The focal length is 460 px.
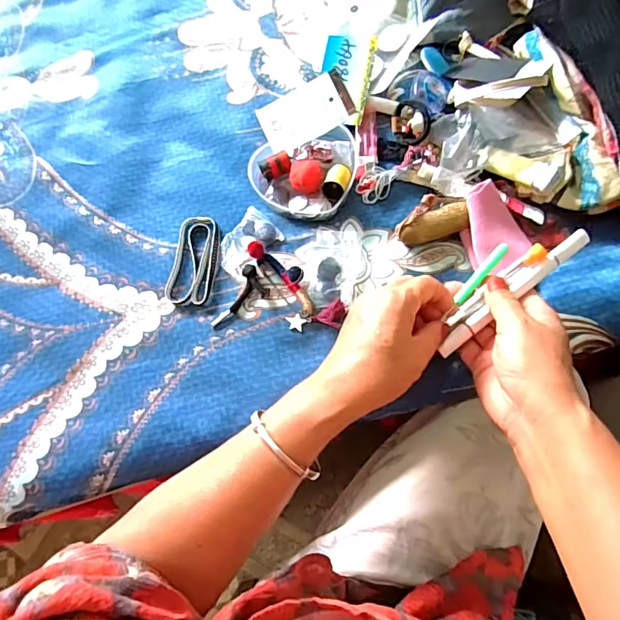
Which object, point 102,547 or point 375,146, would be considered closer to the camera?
point 102,547

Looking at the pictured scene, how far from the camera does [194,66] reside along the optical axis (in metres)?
0.503

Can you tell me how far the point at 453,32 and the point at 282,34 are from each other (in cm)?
18.0

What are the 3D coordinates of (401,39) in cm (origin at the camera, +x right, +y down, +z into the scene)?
(9.3, -27.6, 46.6)

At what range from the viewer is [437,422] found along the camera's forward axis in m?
0.418

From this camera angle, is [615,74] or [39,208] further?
[39,208]

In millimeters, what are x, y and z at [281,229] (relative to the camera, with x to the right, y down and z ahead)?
(-28, -78, 440)

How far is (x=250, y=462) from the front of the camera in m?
0.302

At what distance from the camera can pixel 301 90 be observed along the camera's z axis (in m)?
0.473

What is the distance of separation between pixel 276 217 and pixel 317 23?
9.10 inches

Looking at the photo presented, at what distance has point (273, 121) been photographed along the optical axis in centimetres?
46.7

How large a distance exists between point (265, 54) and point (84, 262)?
0.293m

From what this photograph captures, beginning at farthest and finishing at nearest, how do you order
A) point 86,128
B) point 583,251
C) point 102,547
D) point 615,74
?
point 86,128 > point 583,251 > point 615,74 > point 102,547

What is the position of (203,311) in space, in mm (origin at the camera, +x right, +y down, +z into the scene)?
(-98, 2, 419)

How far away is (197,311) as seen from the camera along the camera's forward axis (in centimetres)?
42.1

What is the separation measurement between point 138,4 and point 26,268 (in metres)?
0.339

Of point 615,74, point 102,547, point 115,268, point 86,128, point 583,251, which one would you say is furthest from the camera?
point 86,128

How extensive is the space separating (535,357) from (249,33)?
0.449 metres

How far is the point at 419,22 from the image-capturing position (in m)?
0.473

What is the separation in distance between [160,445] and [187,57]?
1.354ft

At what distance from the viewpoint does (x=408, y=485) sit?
389 mm

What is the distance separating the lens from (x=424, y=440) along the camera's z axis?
1.345 feet

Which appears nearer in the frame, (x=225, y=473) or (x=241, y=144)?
(x=225, y=473)
